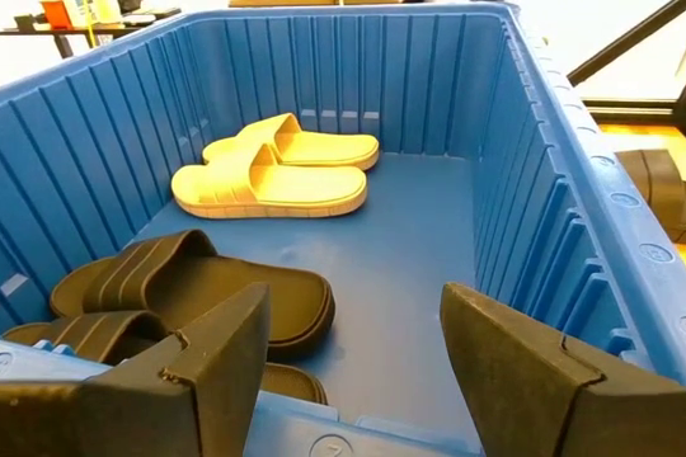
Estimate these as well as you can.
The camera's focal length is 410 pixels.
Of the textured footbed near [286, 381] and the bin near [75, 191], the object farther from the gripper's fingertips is the bin.
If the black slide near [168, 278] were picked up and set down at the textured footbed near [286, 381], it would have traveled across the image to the right.
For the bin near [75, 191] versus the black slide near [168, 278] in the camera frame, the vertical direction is up.
